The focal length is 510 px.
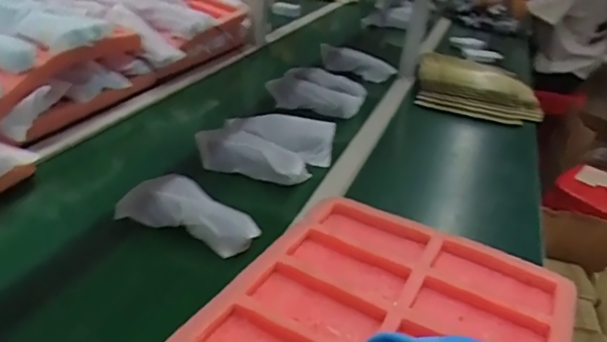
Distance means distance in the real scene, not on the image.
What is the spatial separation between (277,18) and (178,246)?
1198mm

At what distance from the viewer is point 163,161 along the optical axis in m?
1.10

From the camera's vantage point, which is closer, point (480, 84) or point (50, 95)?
point (50, 95)

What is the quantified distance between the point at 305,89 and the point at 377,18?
709 millimetres

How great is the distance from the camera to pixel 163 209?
650 millimetres

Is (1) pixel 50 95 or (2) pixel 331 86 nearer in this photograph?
(1) pixel 50 95

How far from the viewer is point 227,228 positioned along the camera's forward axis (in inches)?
24.87

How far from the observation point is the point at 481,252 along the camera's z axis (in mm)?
641

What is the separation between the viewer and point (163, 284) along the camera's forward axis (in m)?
0.71

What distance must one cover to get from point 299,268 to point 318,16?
1638 mm

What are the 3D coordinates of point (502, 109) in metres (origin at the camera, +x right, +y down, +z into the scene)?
(0.458, -0.141, 1.181)

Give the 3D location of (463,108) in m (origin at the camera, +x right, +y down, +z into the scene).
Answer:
(0.361, -0.140, 1.157)

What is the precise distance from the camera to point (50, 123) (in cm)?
84.4

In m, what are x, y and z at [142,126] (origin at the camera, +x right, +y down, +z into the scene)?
(-0.328, -0.090, 1.045)

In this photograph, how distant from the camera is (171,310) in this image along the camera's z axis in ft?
2.35

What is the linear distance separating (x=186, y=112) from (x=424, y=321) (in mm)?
843

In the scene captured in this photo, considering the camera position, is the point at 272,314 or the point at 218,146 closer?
the point at 272,314

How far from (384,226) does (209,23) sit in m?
0.69

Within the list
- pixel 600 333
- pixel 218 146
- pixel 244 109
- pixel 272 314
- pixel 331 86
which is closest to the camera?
pixel 272 314

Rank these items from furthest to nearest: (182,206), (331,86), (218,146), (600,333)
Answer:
(600,333) → (331,86) → (218,146) → (182,206)

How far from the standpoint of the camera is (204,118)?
1.30 m

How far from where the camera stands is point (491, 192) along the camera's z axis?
990 millimetres

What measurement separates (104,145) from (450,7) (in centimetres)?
154.1
